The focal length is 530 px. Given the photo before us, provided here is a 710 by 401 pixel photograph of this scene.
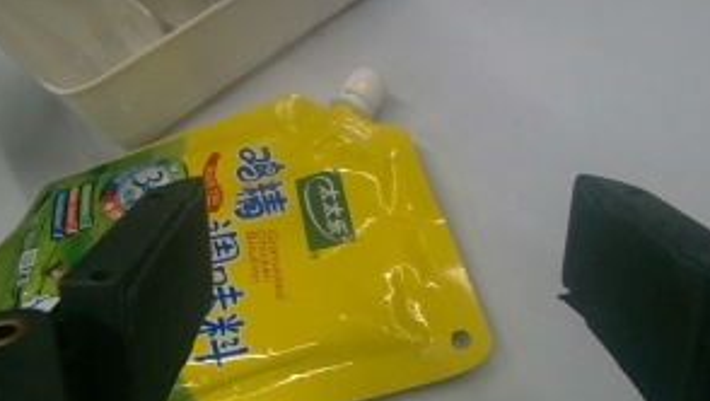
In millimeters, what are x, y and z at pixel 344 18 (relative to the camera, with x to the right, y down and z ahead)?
(-6, -109, 307)

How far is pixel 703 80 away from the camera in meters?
0.222

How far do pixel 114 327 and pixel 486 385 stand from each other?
139mm

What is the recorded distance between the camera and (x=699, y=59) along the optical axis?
230 millimetres

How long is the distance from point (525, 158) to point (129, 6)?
0.271 metres

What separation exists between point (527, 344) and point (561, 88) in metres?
0.121

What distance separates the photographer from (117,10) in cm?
33.9

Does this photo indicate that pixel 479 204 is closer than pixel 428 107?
Yes

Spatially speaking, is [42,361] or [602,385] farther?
[602,385]

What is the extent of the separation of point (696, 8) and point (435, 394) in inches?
8.58

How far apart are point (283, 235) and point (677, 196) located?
149mm

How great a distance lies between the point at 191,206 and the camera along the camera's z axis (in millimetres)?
92

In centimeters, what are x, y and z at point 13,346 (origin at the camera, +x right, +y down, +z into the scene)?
(-3.9, 1.7, 6.0)

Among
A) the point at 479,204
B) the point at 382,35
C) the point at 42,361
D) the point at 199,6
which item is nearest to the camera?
the point at 42,361

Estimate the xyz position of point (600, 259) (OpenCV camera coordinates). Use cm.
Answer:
(4.2, 1.0, 9.2)

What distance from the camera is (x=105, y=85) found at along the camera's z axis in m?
0.240

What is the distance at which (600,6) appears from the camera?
26.3cm

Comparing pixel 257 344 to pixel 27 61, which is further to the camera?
pixel 27 61

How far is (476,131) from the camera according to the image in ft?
0.774

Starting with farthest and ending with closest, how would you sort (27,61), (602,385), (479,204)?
(27,61), (479,204), (602,385)

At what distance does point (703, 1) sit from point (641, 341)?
0.780ft

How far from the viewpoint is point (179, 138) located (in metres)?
0.259

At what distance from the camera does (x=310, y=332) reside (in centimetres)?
18.8
